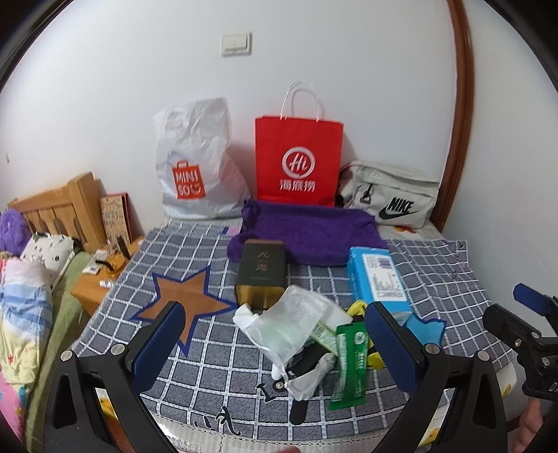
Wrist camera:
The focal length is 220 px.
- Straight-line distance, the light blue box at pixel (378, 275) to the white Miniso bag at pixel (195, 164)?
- 17.8 inches
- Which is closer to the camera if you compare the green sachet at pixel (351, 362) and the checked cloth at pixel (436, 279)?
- the green sachet
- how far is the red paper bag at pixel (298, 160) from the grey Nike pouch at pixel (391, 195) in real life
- 11.2 inches
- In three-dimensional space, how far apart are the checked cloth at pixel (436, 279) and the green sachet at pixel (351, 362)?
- 13.2 inches
